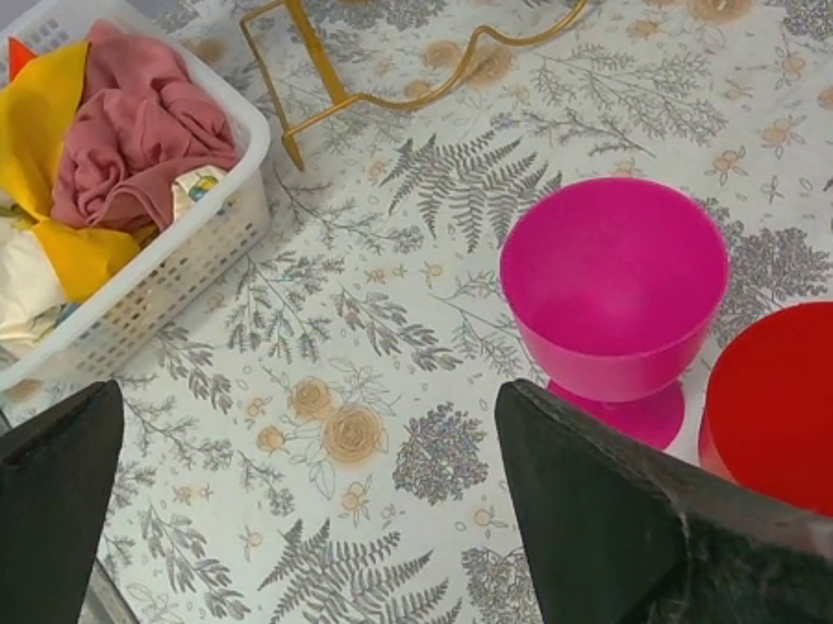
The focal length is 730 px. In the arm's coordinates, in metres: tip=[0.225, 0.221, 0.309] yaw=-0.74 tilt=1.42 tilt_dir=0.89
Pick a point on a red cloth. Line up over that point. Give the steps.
Red cloth: at (149, 126)
Where the gripper would land: (514, 600)
Gap right in the picture ≈ -0.196 m
Gap up in the picture ≈ 0.307 m
Picture right, in the arm's axes = (cos(yaw), sin(yaw)) = (cos(-0.74), sin(-0.74)) = (0.738, -0.674)
Picture up, in the arm's axes = (-sin(yaw), cos(yaw)) = (0.674, 0.738)
Move = gap right * picture right + gap up * picture up = -0.196 * (0.738, -0.674) + 0.307 * (0.674, 0.738) = (0.062, 0.359) m
New position = tip + move = (0.225, 0.221) + (0.062, 0.359) = (0.287, 0.580) m
Distance to move = sqrt(0.062^2 + 0.359^2) = 0.364 m
Lined up before the move (within 0.02 m)? 0.364 >= 0.02, so no
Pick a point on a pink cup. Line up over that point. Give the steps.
Pink cup: at (613, 265)
Where the gripper would land: (514, 600)
Gap right in the picture ≈ 0.079 m
Gap up in the picture ≈ 0.132 m
Picture right, in the arm's axes = (cos(yaw), sin(yaw)) = (cos(-0.74), sin(-0.74)) = (0.738, -0.674)
Picture up, in the arm's axes = (-sin(yaw), cos(yaw)) = (0.674, 0.738)
Move = gap right * picture right + gap up * picture up = 0.079 * (0.738, -0.674) + 0.132 * (0.674, 0.738) = (0.147, 0.044) m
New position = tip + move = (0.225, 0.221) + (0.147, 0.044) = (0.372, 0.265) m
Distance to move = sqrt(0.147^2 + 0.044^2) = 0.153 m
Lined up before the move (within 0.02 m)? 0.153 >= 0.02, so no
